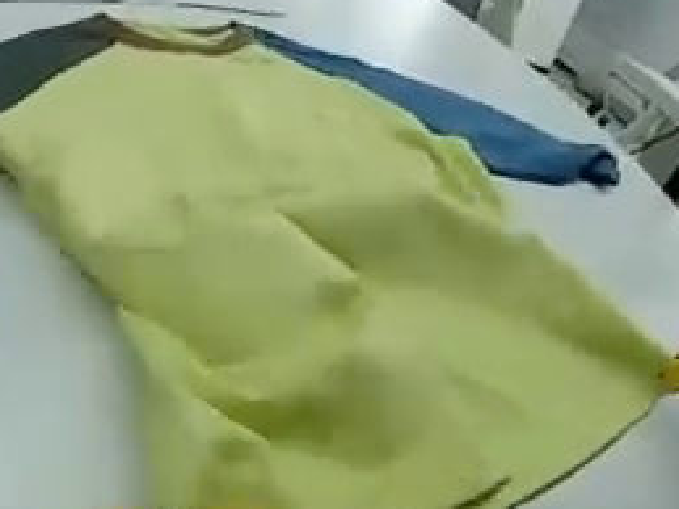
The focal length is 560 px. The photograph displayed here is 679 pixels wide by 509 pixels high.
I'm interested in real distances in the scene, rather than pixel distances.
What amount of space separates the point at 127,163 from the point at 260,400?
0.450 feet

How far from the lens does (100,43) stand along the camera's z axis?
34.8 centimetres

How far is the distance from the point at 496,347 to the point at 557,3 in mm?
4682

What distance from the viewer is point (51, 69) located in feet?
0.985

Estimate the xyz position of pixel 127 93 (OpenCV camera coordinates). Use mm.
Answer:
(-121, -97, 300)

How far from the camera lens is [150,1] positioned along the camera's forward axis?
448mm

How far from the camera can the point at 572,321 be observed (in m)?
0.294

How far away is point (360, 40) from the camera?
1.795 ft

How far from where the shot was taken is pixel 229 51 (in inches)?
15.70

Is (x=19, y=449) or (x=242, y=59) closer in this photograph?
(x=19, y=449)

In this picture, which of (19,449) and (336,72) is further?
(336,72)

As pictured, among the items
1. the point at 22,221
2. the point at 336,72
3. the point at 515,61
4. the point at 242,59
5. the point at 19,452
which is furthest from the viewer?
the point at 515,61

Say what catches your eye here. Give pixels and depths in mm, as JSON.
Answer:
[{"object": "thin strip", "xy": [129, 3], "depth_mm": 428}]

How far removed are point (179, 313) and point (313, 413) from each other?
57 mm

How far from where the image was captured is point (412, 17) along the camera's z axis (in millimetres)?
724

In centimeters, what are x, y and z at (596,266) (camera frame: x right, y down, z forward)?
(19.6, 0.6, 38.4)

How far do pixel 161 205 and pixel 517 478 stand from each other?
18.7cm

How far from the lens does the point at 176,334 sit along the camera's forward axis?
0.181 metres
